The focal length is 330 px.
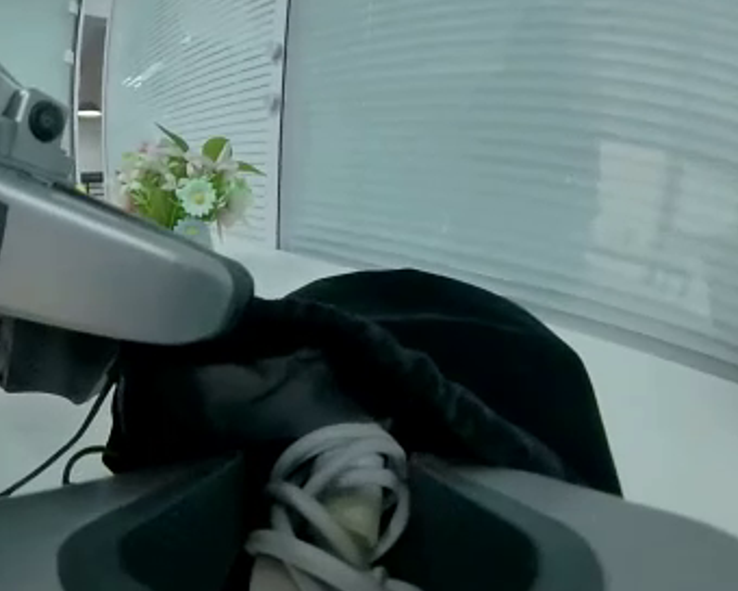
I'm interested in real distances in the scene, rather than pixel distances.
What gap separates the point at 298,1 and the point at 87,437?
2.309 ft

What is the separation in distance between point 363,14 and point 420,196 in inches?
12.21

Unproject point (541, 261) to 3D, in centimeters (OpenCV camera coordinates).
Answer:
(22.3, -4.3, 40.4)

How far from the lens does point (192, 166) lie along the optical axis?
1.053 ft

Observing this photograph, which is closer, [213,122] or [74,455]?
[74,455]

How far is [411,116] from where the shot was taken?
1.446 feet

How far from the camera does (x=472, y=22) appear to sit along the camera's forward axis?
360mm

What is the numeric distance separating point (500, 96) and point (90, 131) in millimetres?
2472

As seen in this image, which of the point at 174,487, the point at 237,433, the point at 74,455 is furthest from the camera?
the point at 74,455

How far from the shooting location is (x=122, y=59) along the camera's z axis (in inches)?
34.46

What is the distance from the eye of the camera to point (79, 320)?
6.1cm

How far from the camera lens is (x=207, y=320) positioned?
77 millimetres

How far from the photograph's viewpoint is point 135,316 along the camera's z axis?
0.221 feet

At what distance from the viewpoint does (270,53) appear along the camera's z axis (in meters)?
0.521

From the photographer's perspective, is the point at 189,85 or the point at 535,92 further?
the point at 189,85

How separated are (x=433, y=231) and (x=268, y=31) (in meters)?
0.502

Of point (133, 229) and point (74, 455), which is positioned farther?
point (74, 455)

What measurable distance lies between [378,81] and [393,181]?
157mm

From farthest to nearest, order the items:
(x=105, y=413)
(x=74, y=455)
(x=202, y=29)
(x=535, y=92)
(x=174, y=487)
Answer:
(x=202, y=29), (x=535, y=92), (x=105, y=413), (x=74, y=455), (x=174, y=487)

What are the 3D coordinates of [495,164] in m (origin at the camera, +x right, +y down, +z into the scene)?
(0.167, -0.170, 0.403)

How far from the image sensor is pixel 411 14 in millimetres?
393

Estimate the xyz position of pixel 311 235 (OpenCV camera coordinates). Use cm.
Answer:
(-10.4, -10.9, 58.4)

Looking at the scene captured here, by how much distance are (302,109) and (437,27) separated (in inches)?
10.29
